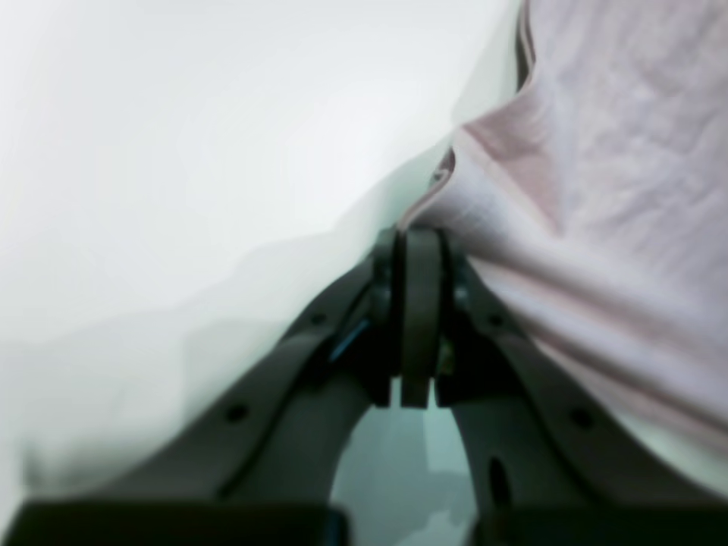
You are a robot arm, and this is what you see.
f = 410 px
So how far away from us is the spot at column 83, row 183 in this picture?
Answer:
Approximately 0.124 meters.
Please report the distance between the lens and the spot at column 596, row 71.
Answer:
Approximately 0.159 meters.
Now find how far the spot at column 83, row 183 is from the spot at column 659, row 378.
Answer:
Approximately 0.212 meters.
